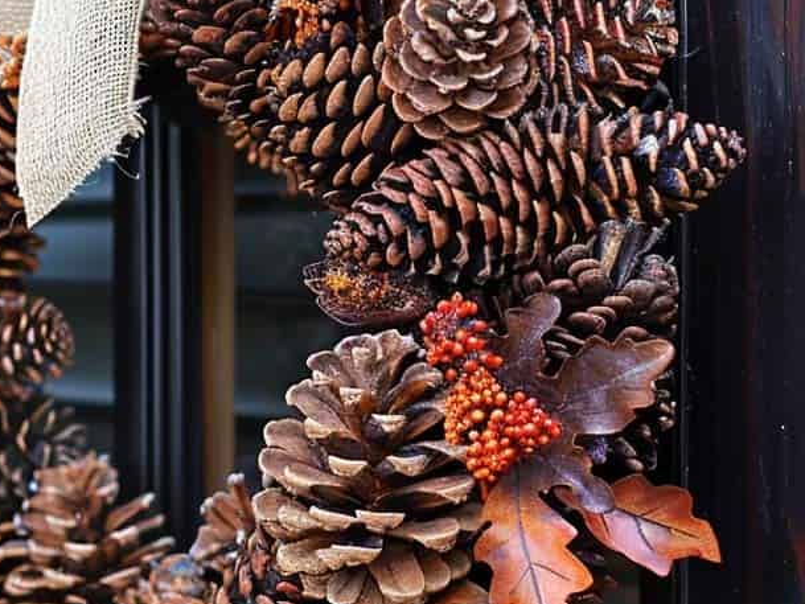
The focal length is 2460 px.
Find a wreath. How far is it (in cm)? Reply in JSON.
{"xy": [329, 86], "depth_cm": 86.4}
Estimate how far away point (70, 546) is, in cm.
95.8
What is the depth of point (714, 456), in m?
0.902
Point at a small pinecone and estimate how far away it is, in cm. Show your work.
Pixel: (530, 192)
Opposite edges: (325, 241), (742, 143)
Apparent size = √((742 - 325)² + (241 - 143)²) = 428 px
Real size ≈ 14.6 cm
Depth = focal length × real size / apparent size = 2460 × 14.6 / 428 = 83.9 cm
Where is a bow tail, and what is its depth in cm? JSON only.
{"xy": [85, 23], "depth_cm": 88.6}
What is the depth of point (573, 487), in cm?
83.3
